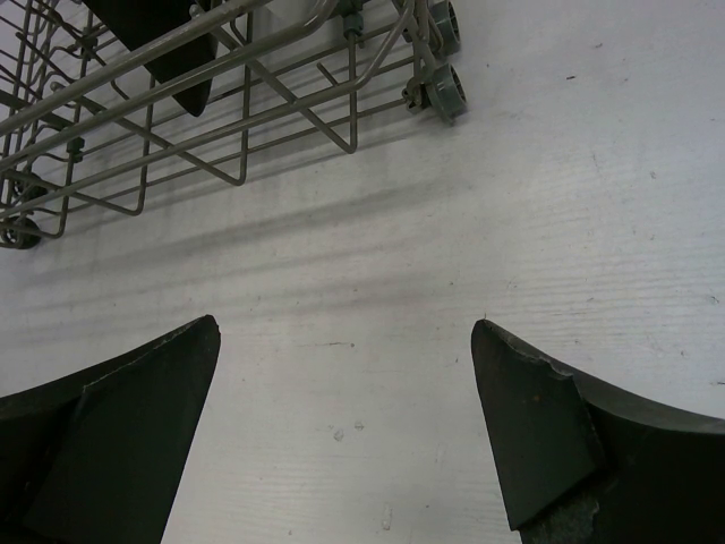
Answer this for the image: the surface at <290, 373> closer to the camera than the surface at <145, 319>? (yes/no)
Yes

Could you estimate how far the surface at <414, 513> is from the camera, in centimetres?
24.2

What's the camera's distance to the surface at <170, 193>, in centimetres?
39.2

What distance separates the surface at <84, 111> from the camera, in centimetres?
46.9

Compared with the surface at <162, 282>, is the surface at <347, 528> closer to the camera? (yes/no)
Yes

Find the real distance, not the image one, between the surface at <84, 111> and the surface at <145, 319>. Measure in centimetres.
25.9

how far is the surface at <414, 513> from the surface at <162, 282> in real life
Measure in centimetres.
26.9

